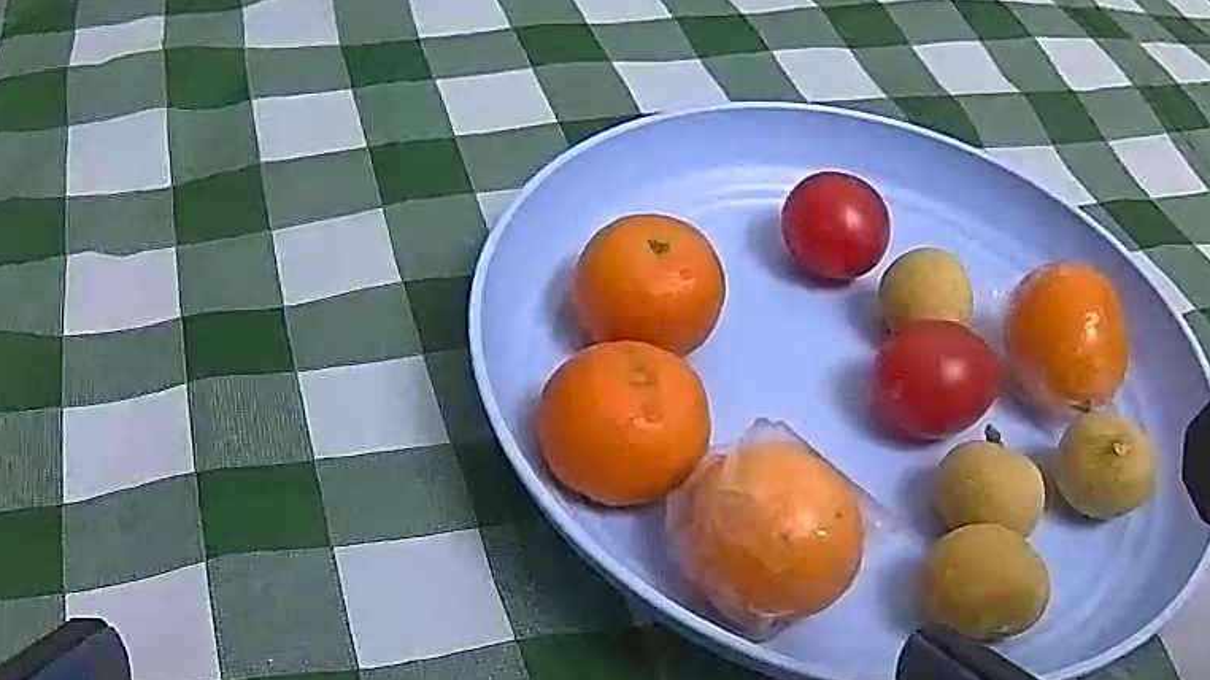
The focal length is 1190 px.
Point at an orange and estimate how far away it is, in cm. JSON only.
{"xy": [618, 415], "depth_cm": 25.3}
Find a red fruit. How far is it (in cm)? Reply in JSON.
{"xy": [831, 215], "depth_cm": 31.6}
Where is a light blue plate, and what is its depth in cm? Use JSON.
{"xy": [794, 343], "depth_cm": 30.9}
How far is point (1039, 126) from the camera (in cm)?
40.4
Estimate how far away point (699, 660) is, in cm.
23.9
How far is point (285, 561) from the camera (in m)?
0.25
